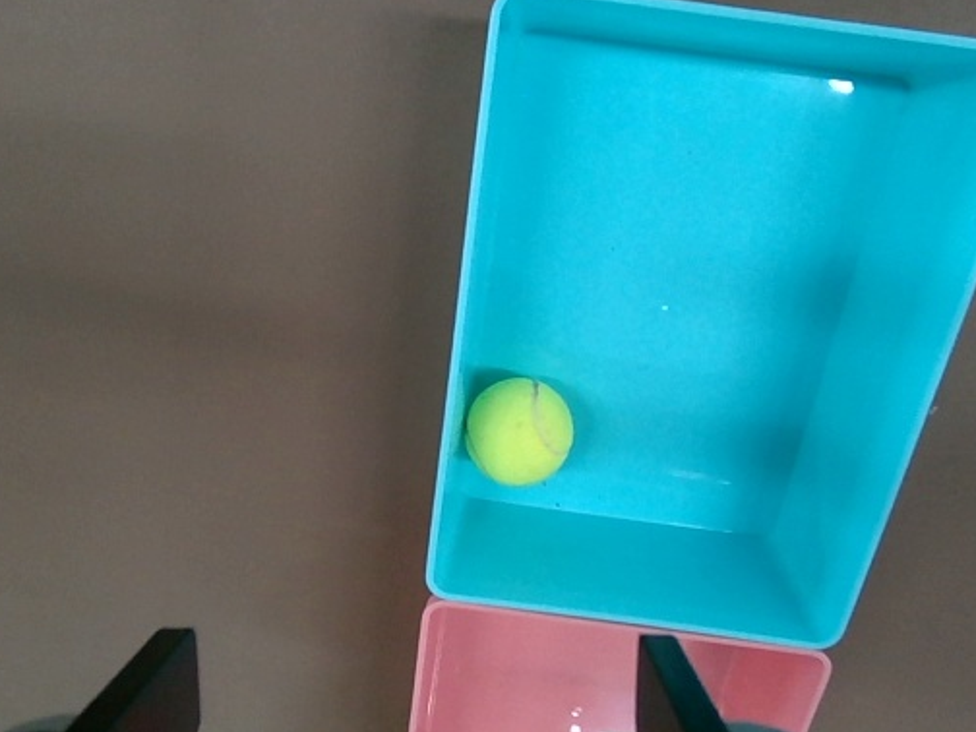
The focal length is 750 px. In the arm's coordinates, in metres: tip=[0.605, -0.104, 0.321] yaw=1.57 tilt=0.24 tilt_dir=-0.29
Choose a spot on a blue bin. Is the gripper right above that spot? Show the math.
Blue bin: at (934, 299)
Spot straight below the gripper: (486, 302)
Gap right in the picture ≈ 0.224 m
Gap up in the picture ≈ 0.022 m
Picture right, in the arm's axes = (cos(yaw), sin(yaw)) = (cos(1.57), sin(1.57)) = (0.001, 1.000)
Picture up, in the arm's axes = (-sin(yaw), cos(yaw)) = (-1.000, 0.001)
Move = gap right × picture right + gap up × picture up = 0.224 × (0.001, 1.000) + 0.022 × (-1.000, 0.001) = (-0.022, 0.224) m
Target = tip + move = (0.605, -0.104) + (-0.022, 0.224) = (0.583, 0.120) m
Length of the move = √((-0.022)² + 0.224²) = 0.225 m
Lined up (within 0.02 m)? 0.225 ≥ 0.02, so no
